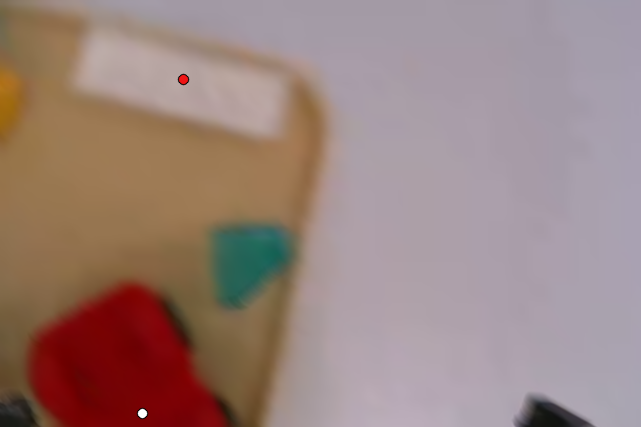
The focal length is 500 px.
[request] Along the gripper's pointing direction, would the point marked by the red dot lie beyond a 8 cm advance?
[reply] yes
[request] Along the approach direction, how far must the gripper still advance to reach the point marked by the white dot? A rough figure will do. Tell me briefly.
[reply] 7 cm more.
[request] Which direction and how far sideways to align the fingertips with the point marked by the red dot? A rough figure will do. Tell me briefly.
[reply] About 4 cm left.
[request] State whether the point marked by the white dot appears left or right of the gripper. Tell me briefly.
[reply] Left, no doubt.
